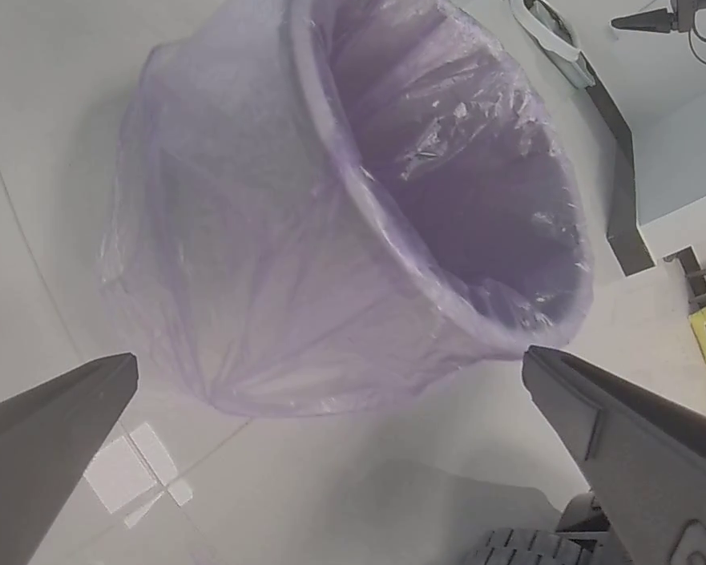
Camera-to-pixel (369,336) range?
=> approximately 15.3 cm
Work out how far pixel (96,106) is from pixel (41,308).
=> approximately 17.7 cm
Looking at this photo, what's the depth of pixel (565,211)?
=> approximately 24.7 cm
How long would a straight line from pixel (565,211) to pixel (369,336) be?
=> approximately 17.0 cm
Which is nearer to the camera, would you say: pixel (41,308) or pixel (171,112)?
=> pixel (171,112)
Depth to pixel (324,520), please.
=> approximately 35.5 cm
